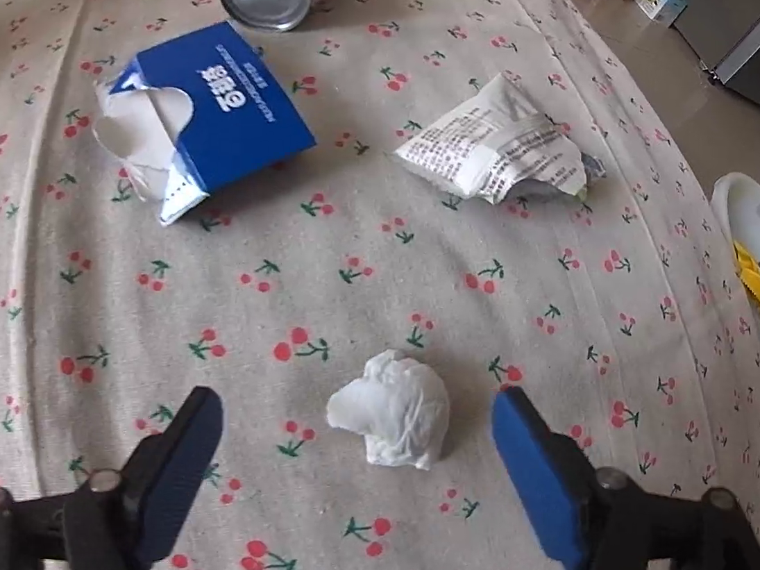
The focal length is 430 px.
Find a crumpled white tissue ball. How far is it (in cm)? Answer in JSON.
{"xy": [390, 415], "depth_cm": 12.4}
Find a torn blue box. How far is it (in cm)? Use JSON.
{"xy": [217, 114], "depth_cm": 15.1}
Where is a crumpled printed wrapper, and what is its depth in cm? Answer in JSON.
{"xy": [495, 148], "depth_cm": 16.2}
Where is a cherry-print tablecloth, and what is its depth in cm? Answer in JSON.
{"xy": [26, 298], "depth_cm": 12.6}
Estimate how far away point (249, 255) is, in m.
0.155
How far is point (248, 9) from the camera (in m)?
0.189
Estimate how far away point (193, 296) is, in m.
0.145
